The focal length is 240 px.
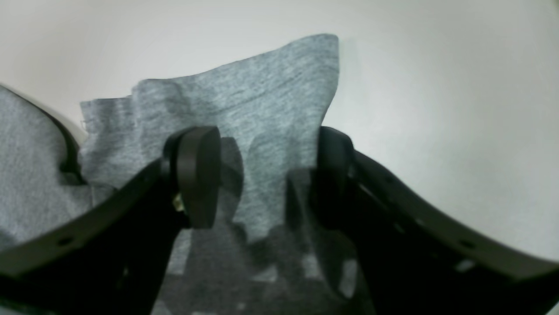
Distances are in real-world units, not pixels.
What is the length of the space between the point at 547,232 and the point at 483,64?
70mm

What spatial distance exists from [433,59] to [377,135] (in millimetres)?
40

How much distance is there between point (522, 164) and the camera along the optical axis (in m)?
0.093

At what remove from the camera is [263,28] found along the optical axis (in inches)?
4.68

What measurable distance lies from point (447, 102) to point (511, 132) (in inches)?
1.03

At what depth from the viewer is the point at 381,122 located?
106mm

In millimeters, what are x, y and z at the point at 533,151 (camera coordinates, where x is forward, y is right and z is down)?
(92, 100, -2)

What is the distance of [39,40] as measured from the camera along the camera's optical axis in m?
0.149

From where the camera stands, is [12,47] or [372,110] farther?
[12,47]

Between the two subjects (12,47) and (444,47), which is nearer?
(444,47)

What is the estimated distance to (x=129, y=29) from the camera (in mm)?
136

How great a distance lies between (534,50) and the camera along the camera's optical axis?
94 mm

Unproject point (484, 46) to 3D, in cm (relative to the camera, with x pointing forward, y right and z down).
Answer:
(9.8, 8.5, -4.6)

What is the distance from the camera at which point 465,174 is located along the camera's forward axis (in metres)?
0.098

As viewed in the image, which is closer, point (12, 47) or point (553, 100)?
point (553, 100)

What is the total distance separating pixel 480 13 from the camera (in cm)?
9.9

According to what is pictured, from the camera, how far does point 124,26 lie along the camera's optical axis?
0.447 feet

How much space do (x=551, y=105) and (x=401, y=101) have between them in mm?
55

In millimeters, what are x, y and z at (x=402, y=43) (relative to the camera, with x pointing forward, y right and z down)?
(105, 55, -50)

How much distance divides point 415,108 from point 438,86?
0.013 metres

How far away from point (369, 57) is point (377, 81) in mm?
11
